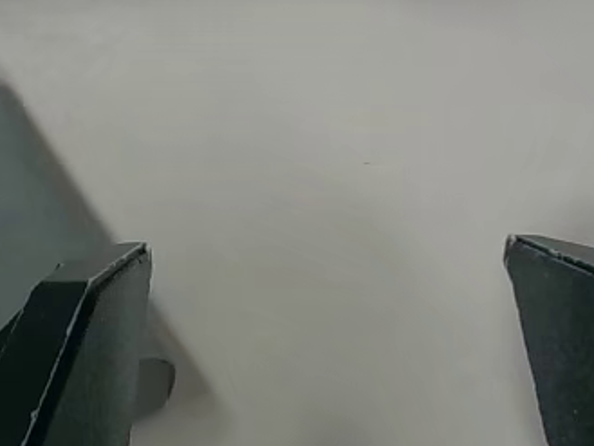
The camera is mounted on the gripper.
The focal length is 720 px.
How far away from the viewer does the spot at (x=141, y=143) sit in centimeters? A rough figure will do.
23 cm.
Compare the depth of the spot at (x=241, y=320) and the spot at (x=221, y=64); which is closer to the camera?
The spot at (x=241, y=320).
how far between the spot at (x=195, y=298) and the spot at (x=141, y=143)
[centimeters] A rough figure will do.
7 cm.
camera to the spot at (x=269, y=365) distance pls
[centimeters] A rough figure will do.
18 cm.
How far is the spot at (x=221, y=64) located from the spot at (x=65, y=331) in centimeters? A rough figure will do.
22 cm.
